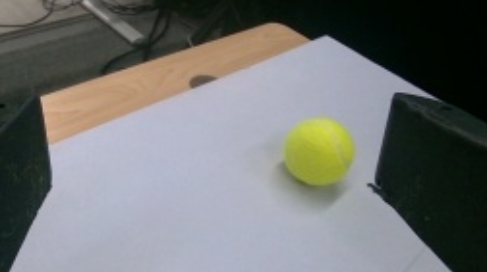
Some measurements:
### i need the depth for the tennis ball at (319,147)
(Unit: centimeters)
approximately 38.6 cm

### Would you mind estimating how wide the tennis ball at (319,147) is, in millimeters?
approximately 64 mm

